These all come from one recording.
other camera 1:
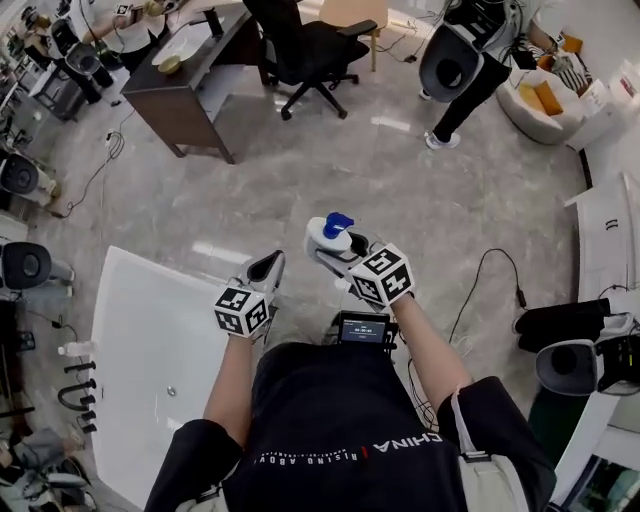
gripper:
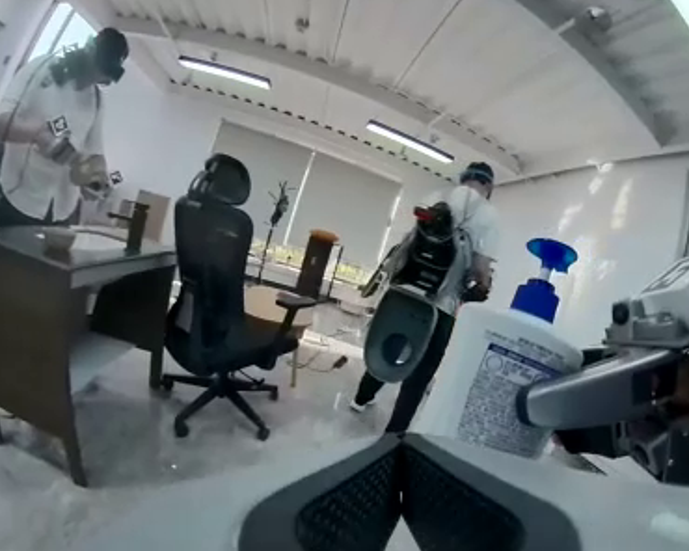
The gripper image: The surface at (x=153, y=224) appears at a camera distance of 4.0 m.
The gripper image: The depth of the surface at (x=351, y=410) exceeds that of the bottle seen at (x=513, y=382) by 1.6 m.
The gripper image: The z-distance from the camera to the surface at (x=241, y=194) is 1.1 m.
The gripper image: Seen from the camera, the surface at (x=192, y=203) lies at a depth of 1.1 m.
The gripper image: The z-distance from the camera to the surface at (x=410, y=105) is 3.0 m.
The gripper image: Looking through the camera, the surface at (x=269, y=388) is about 1.6 m away.
